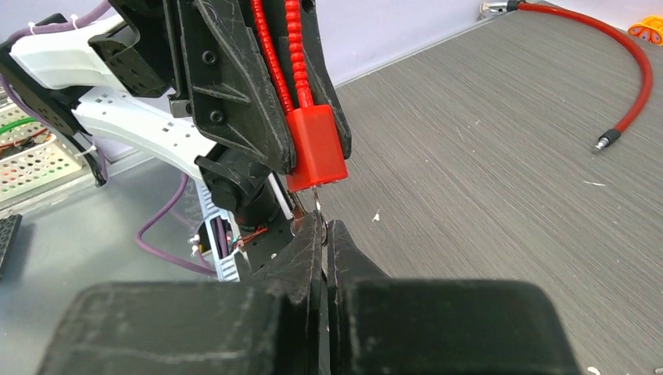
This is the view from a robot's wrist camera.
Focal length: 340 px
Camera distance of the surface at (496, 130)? The surface at (496, 130) lies at roughly 54.1cm from the camera.
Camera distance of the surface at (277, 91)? The surface at (277, 91) lies at roughly 15.8cm from the camera.
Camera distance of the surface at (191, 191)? The surface at (191, 191) lies at roughly 57.6cm from the camera.
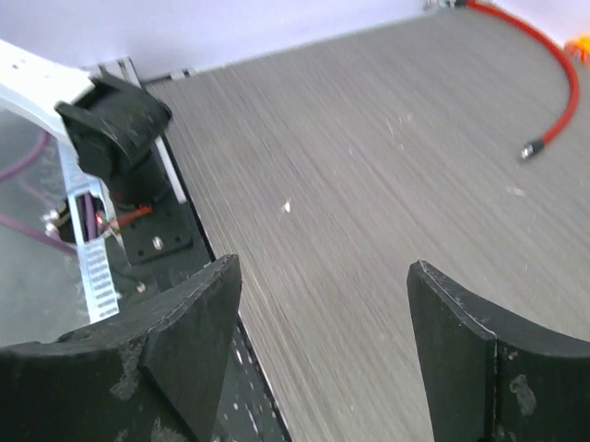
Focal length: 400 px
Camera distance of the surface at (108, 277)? The surface at (108, 277) lies at roughly 43.8cm from the camera.
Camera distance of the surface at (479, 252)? The surface at (479, 252) lies at roughly 43.6cm from the camera.
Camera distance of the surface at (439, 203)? The surface at (439, 203) lies at roughly 48.2cm from the camera.
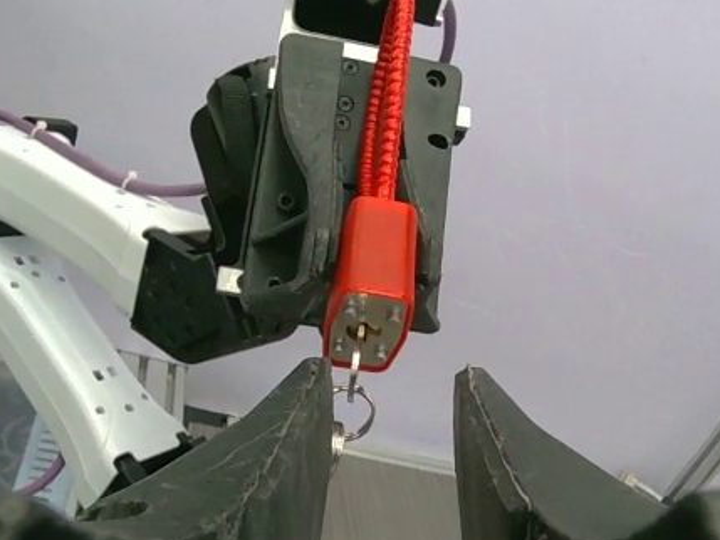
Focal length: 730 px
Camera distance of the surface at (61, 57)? The surface at (61, 57) lies at roughly 62.3cm from the camera.
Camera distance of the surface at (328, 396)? The surface at (328, 396) lies at roughly 13.7cm from the camera.
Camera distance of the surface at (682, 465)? The surface at (682, 465) lies at roughly 100.4cm from the camera.
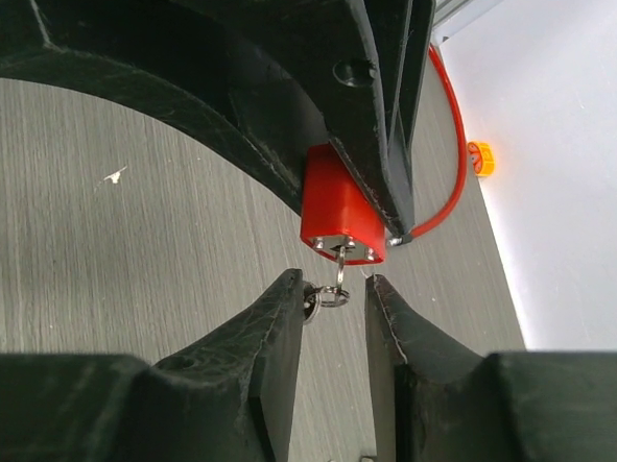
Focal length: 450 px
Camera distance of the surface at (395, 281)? The surface at (395, 281) lies at roughly 56.8cm from the camera.
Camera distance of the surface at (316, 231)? The surface at (316, 231) lies at roughly 13.1cm from the camera.
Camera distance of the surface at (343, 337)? The surface at (343, 337) lies at roughly 49.0cm from the camera.
